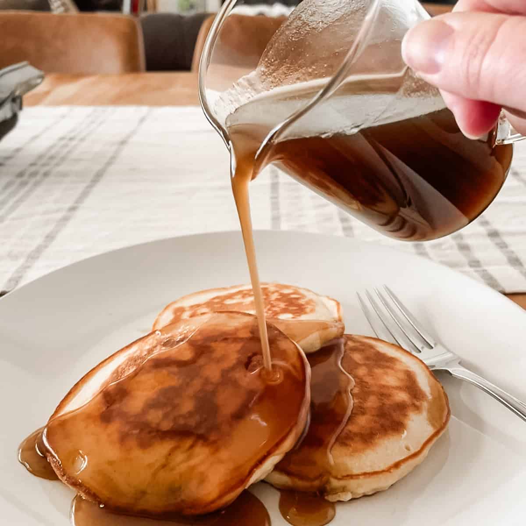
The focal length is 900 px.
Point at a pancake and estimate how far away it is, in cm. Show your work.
Position in the image: (181, 417)
Opposite edges: (53, 468), (307, 367)
Size in the image = sqrt((307 - 53)^2 + (468 - 367)^2) = 273 px
Actual size ≈ 10.5 cm
Depth = focal length * actual size / size in the image = 900 * 10.5 / 273 = 34.6 cm
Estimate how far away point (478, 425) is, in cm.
36.2
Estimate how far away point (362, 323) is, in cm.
43.7
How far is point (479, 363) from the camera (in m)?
0.39
